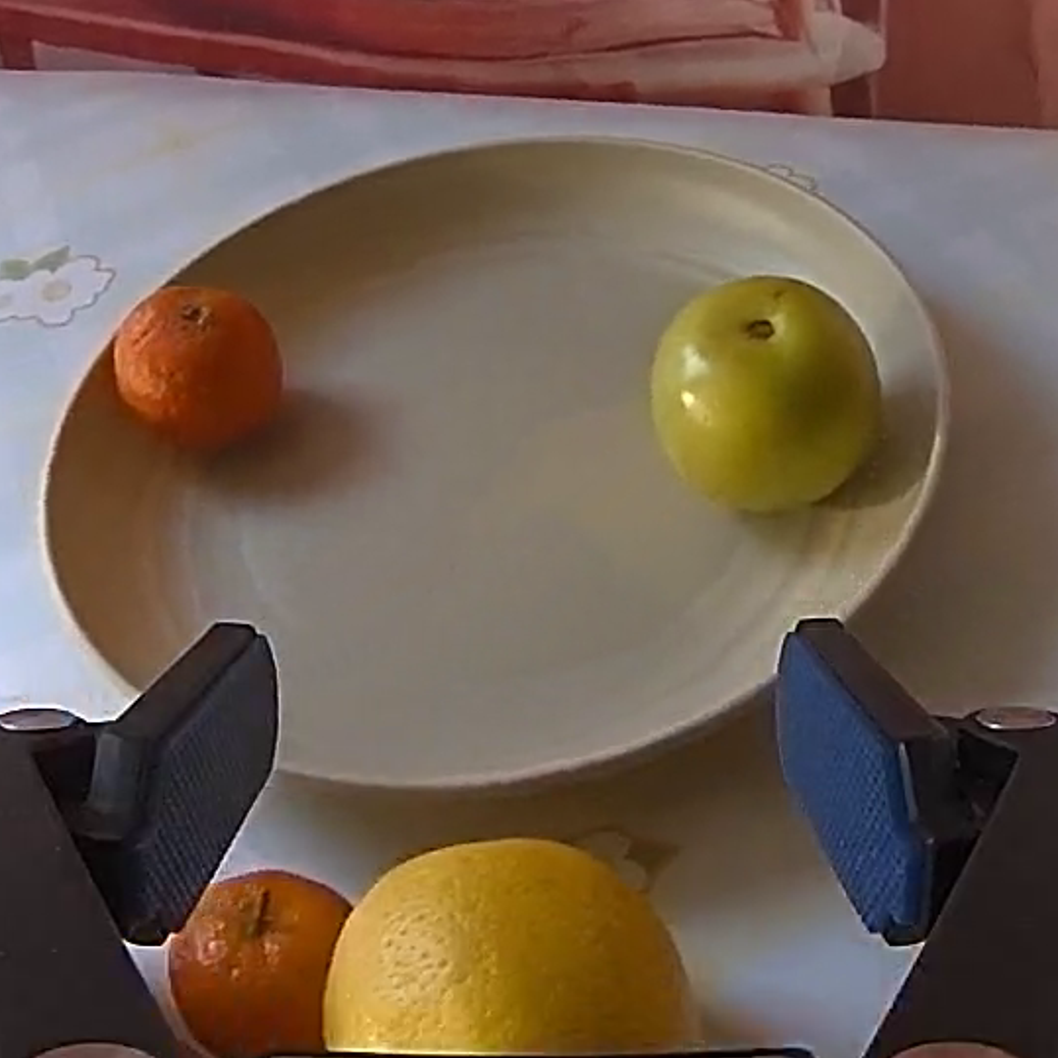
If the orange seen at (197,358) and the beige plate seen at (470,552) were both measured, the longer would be the beige plate.
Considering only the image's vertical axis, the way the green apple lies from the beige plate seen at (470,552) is up.
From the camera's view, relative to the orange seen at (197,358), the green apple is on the right.
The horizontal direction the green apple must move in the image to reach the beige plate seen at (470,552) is left.
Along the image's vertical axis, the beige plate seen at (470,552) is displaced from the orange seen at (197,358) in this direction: down.
